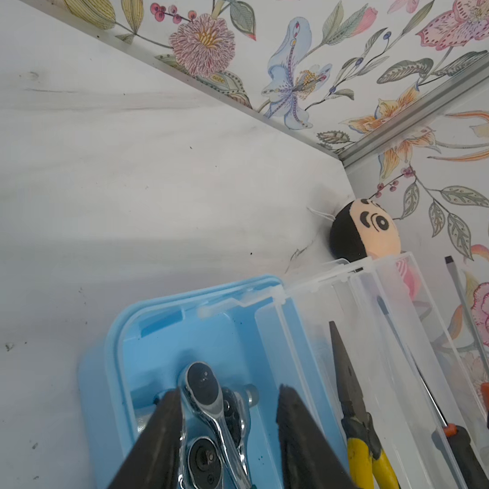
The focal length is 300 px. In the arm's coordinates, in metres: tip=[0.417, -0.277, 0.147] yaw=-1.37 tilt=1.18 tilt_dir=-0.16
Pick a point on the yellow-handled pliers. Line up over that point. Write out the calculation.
Yellow-handled pliers: pixel (366, 454)
Spot straight below the gripper: (132, 422)
Offset right in the picture ≈ 0.167 m
Offset up in the picture ≈ -0.014 m
Picture right, in the arm's axes = (cos(yaw), sin(yaw)) = (cos(-1.37), sin(-1.37)) = (0.199, -0.980)
Picture up, in the arm's axes = (-sin(yaw), cos(yaw)) = (0.980, 0.199)
Move = offset right · picture right + offset up · picture up = 0.167 · (0.199, -0.980) + (-0.014) · (0.980, 0.199) = (0.020, -0.166) m
Goal = tip + move = (0.417, -0.277) + (0.020, -0.166) = (0.437, -0.443) m
Length of the move = √(0.020² + (-0.166)²) = 0.167 m
Lined up before moving (within 0.02 m)? 0.167 ≥ 0.02, so no
